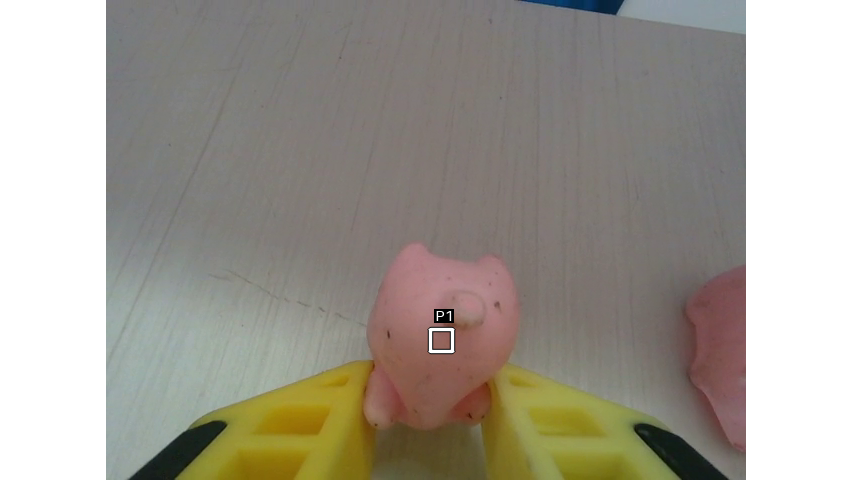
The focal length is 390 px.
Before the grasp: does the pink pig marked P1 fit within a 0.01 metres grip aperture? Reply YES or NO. NO
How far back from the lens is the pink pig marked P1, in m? about 0.064 metres
